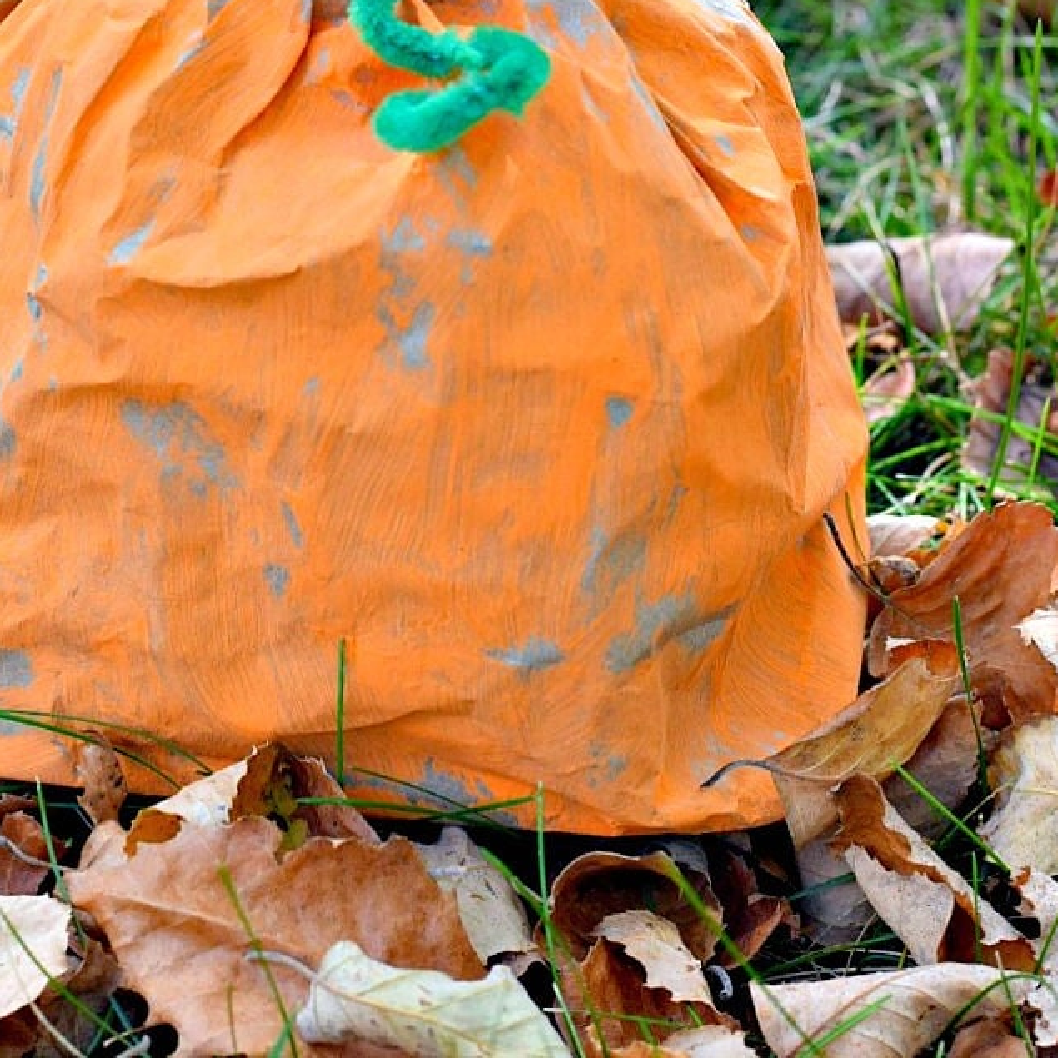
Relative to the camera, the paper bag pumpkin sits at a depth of 540 millimetres.
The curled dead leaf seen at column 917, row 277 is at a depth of 734 millimetres.
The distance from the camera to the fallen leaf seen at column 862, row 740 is 574 millimetres.
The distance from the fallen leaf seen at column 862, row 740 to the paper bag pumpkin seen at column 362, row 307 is 120 millimetres.
